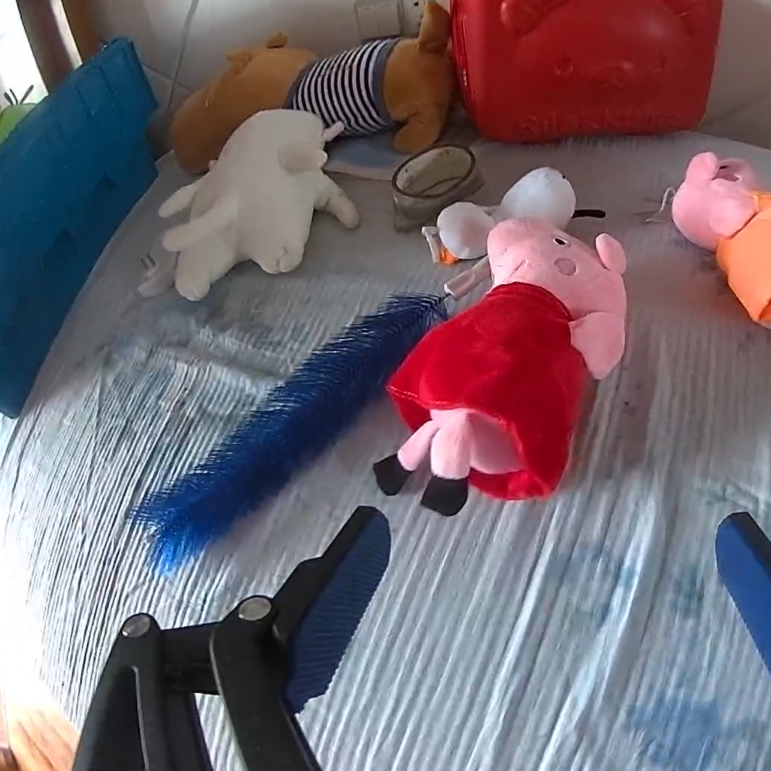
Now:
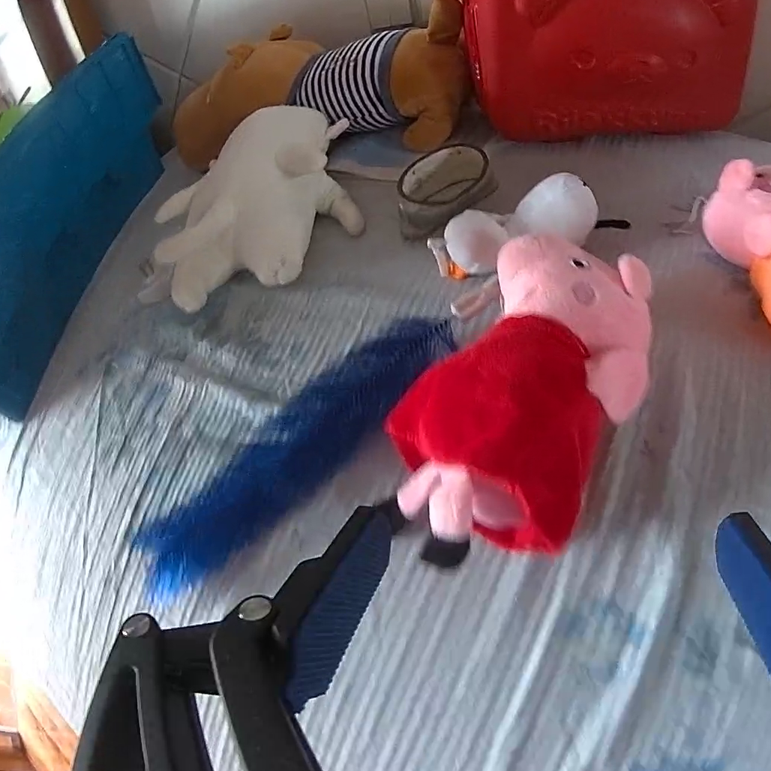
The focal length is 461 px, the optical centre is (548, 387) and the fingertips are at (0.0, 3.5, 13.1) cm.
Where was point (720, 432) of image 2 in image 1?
[693, 391]
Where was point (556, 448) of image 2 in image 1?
[546, 396]
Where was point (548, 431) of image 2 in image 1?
[539, 380]
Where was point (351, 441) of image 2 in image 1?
[353, 408]
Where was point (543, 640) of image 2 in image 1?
[538, 583]
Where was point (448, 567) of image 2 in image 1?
[447, 515]
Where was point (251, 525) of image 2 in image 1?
[255, 492]
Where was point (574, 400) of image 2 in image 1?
[561, 353]
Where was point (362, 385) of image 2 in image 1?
[363, 356]
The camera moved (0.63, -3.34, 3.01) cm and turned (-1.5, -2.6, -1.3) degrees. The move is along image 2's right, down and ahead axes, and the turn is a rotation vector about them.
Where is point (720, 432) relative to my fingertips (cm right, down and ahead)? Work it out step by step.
In image 1: (693, 391)
Lens distortion: small
Without the rotation = (693, 391) rotated by (1.5, 2.6, 1.3) degrees = (716, 382)
Parallax in y = 382 - 432 = -50 px
Pixels from centre = 382 - 387 = -5 px
Depth = (focal length * move down - pixels from centre * move ahead) / parallax = (461 * (-3.34) - (-5) * 3.01) / (-50) = (-1539.74 - (-15.05)) / (-50) = -1524.69 / (-50) = 30.5 cm
Right of the camera ≈ 12.0 cm
Down from the camera ≈ 3.1 cm
Offset = (right, down, depth) - fingertips = (12.0, 3.1, 30.5) - (0.0, 3.5, 13.1) = (12.0, -0.4, 17.4) cm
If I closed now, would that point be between the fingertips? no
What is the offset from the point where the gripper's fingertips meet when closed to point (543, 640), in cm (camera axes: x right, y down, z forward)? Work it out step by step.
In image 1: (538, 583)
Lens distortion: too large to triangulate
Depth ≈ 24.5 cm
Right of the camera ≈ -0.3 cm
Down from the camera ≈ 15.1 cm
Offset = (right, down, depth) - fingertips = (-0.3, 15.1, 24.5) - (0.0, 3.5, 13.1) = (-0.3, 11.6, 11.4) cm
If I closed now, would that point be between the fingertips? no
